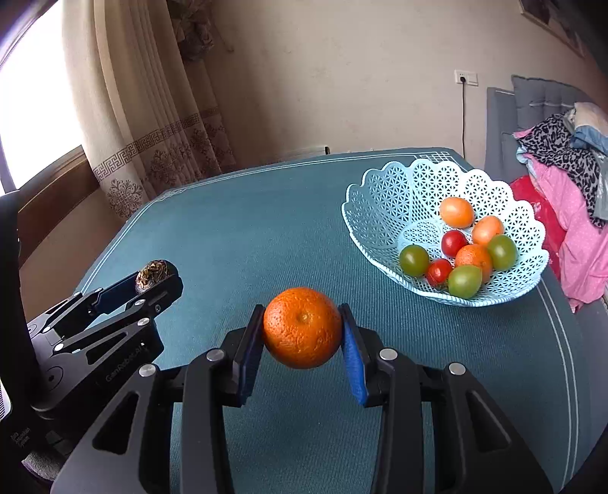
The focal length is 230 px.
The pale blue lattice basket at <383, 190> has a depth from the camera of 26.4 centimetres.
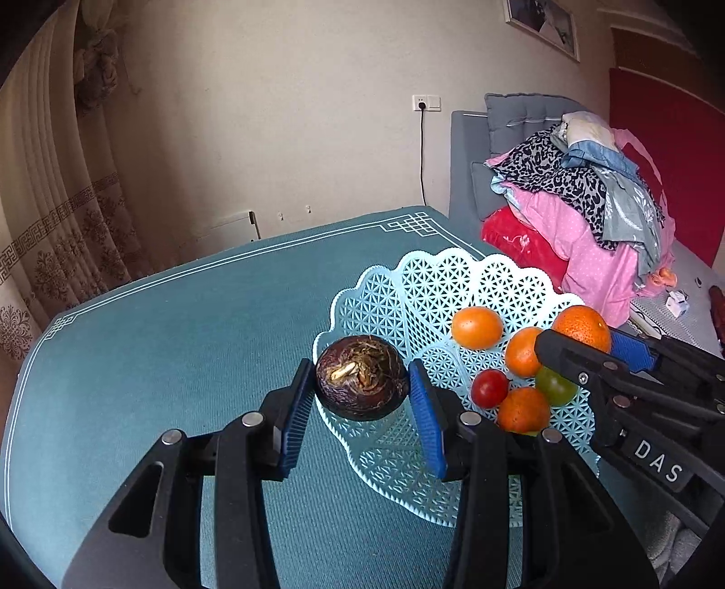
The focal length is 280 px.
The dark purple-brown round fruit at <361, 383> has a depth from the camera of 10.5 centimetres.
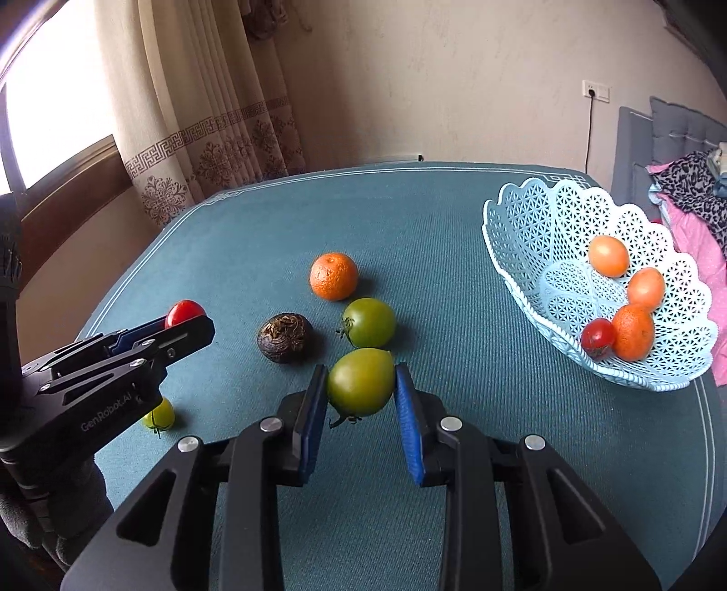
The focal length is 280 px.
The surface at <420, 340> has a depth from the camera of 19.1 centimetres.
